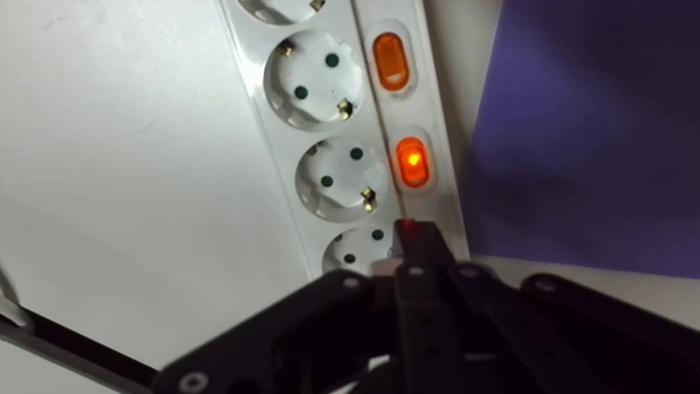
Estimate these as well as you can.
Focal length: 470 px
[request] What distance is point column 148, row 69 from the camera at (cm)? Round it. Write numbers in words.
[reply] Twenty-two centimetres
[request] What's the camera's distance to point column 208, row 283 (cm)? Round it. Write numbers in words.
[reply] Twenty-seven centimetres
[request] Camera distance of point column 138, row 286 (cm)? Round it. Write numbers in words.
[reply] Twenty-seven centimetres
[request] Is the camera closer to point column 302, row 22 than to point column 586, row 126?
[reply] Yes
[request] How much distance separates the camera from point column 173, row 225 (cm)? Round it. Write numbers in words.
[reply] Twenty-five centimetres
